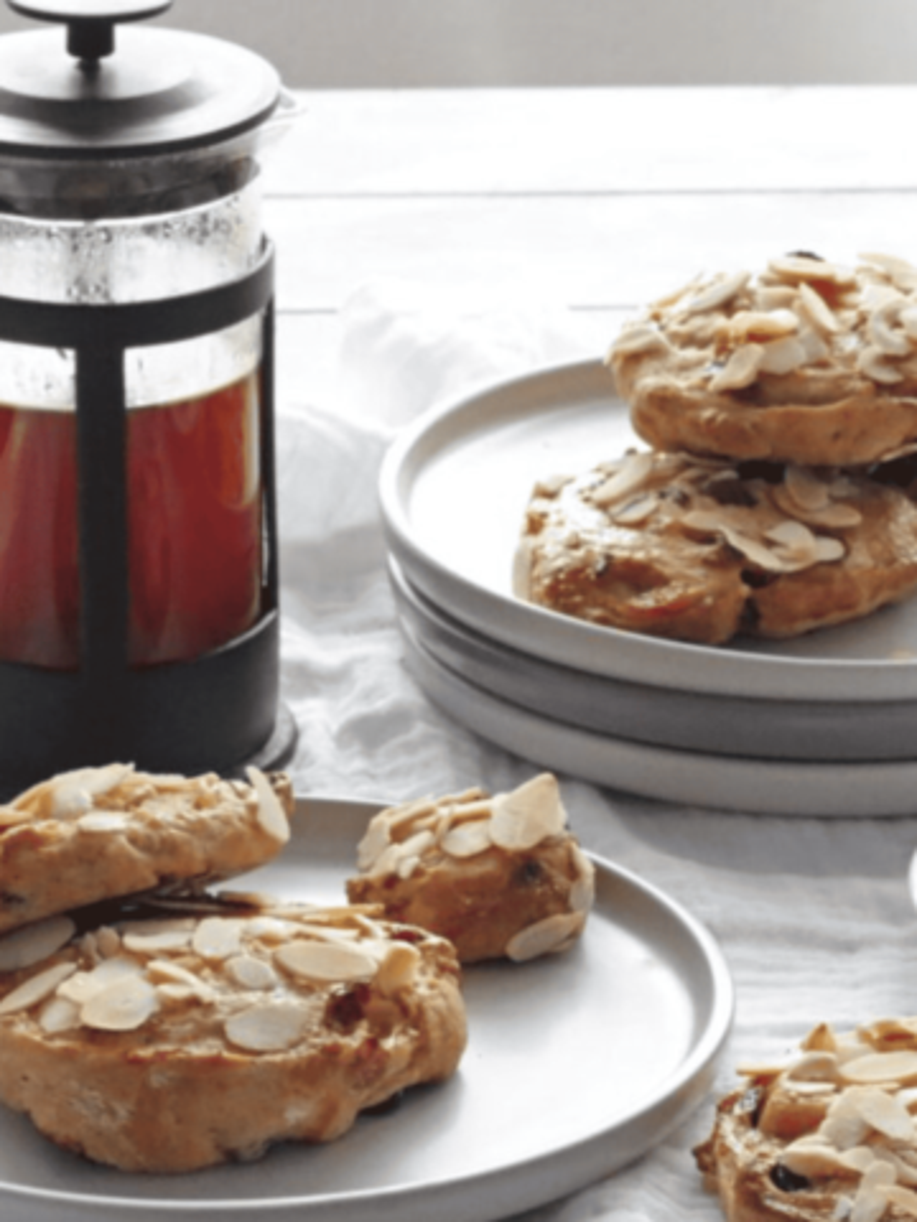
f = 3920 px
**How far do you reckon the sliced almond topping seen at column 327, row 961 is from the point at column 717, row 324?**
26 centimeters

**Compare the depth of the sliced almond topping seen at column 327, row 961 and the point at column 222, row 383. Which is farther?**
the point at column 222, row 383

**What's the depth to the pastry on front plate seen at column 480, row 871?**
87 centimeters

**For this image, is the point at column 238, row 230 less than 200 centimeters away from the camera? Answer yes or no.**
yes

